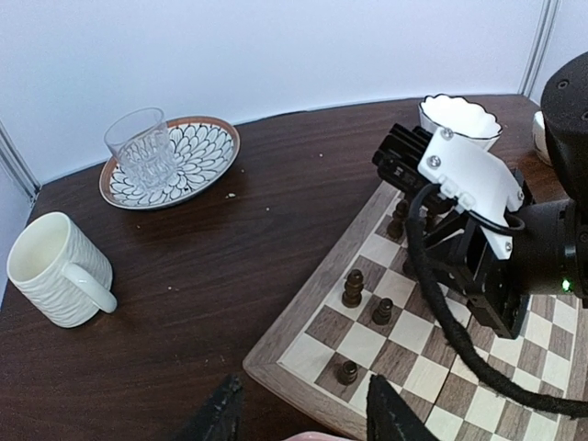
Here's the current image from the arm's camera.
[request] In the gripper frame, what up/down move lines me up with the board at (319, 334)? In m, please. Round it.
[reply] Move the gripper 0.09 metres down.
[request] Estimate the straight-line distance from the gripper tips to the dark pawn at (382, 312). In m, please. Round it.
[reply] I'd put it at 0.15 metres.
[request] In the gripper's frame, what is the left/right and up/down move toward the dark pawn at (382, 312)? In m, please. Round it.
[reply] It's 0.06 metres right and 0.07 metres down.
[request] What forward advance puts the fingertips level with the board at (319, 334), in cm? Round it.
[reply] I'd say 12 centimetres.
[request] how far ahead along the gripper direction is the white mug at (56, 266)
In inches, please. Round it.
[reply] 5 inches in the pointing direction.
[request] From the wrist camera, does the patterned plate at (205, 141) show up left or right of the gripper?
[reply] Left.
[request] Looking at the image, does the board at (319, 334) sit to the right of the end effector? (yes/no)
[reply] yes
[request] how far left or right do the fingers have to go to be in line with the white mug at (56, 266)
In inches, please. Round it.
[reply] From here, 9 inches left.
